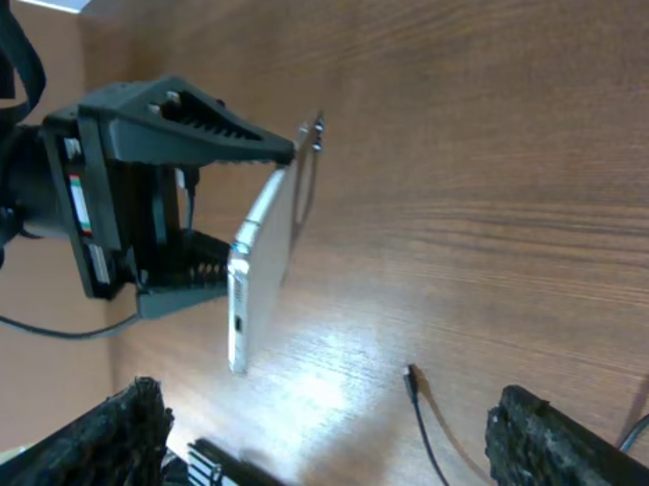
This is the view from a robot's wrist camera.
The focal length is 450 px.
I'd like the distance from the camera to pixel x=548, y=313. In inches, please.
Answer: Approximately 12.2 inches.
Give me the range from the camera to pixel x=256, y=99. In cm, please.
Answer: 51.8 centimetres or so.
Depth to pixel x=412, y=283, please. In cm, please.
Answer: Pixel x=412, y=283 sits about 39.0 centimetres away.
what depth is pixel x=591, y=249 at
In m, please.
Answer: Maybe 0.287 metres.
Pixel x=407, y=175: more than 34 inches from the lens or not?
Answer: no
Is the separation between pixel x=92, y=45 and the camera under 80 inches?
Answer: yes
